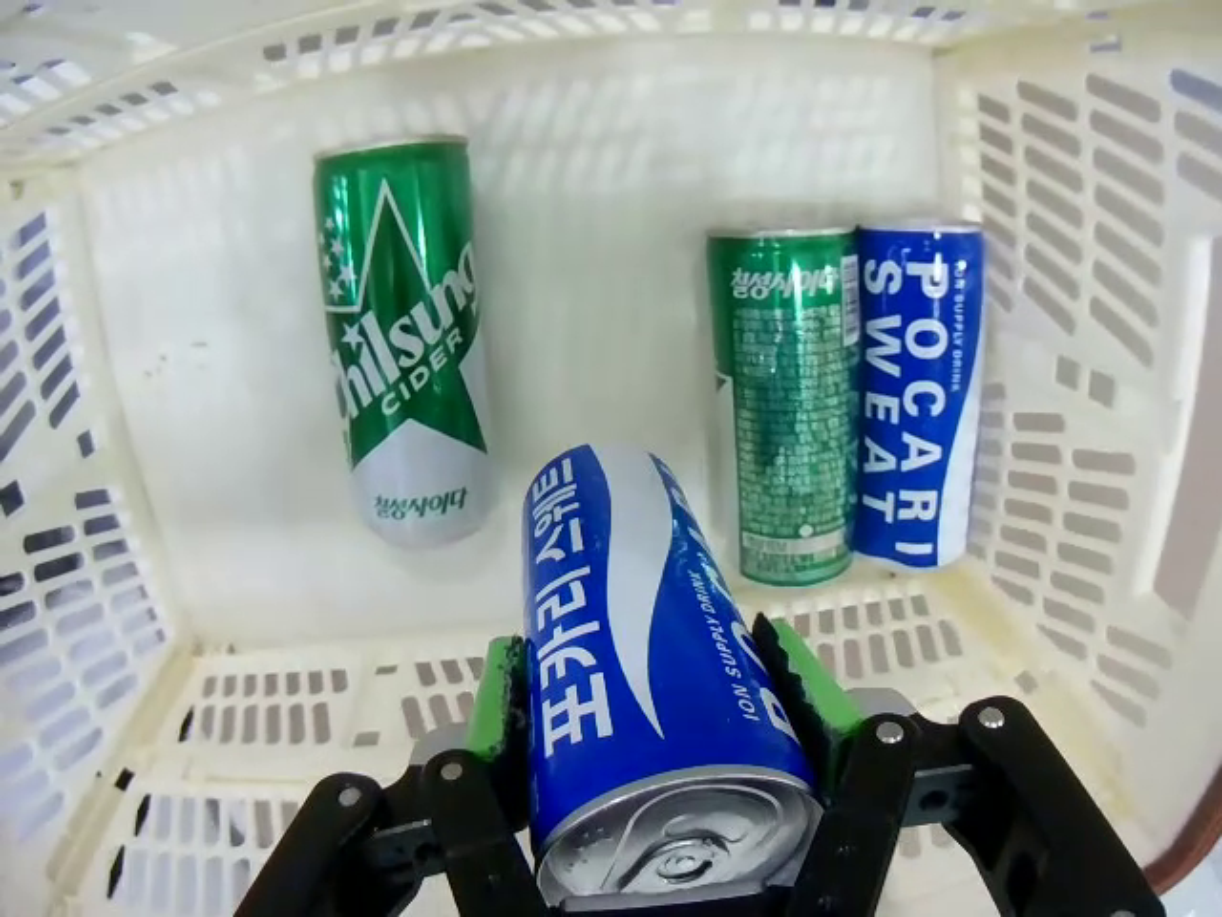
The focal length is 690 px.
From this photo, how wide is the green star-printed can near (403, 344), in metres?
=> ~0.049 metres
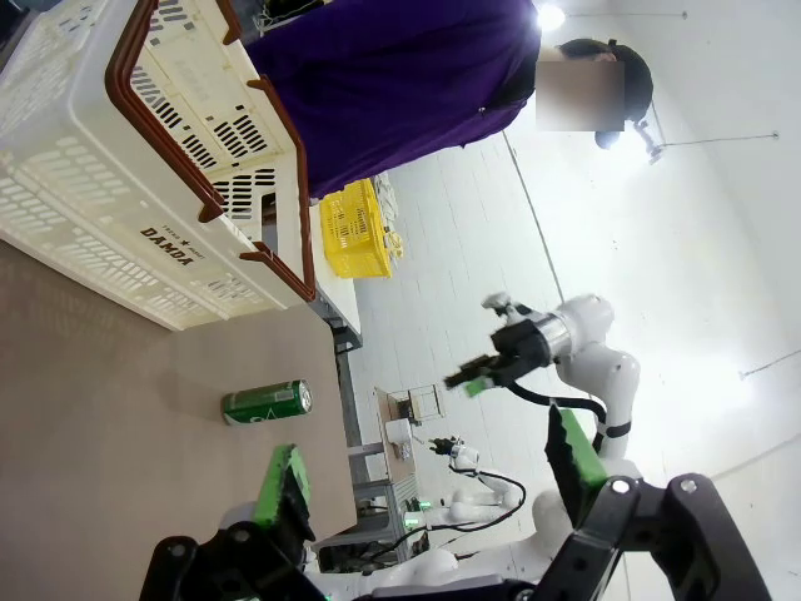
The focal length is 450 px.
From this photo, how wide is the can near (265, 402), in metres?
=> ~0.049 metres
